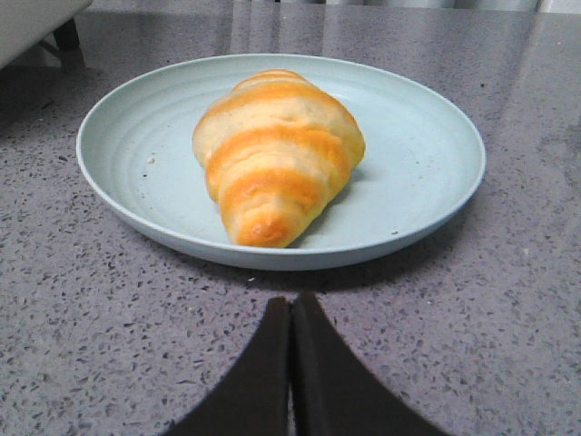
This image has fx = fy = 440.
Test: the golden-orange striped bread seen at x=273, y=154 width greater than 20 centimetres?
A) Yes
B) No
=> B)
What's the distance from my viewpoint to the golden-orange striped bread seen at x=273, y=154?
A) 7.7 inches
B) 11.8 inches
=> A)
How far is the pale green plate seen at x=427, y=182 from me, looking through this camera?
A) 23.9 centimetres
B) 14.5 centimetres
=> A)
